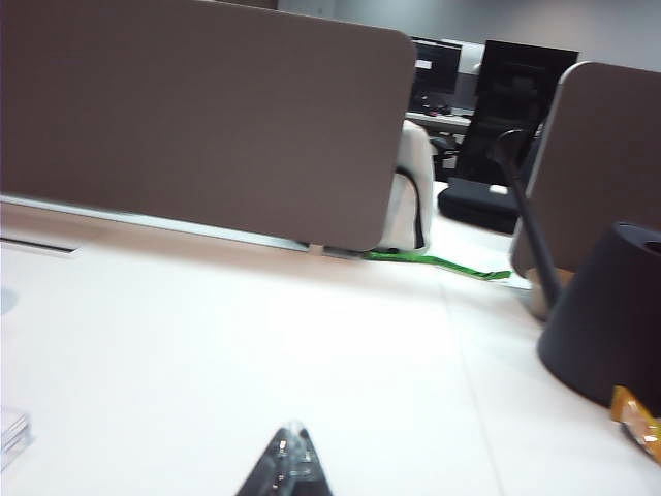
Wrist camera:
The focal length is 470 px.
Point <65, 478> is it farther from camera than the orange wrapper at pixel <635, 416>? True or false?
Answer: false
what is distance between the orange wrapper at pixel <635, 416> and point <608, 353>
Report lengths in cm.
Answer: approximately 6.3 centimetres
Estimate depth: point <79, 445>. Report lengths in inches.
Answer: approximately 13.8 inches
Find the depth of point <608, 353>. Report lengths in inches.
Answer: approximately 19.1 inches
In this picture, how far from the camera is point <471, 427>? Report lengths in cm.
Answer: approximately 43.1 centimetres
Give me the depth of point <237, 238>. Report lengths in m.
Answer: approximately 0.776 metres
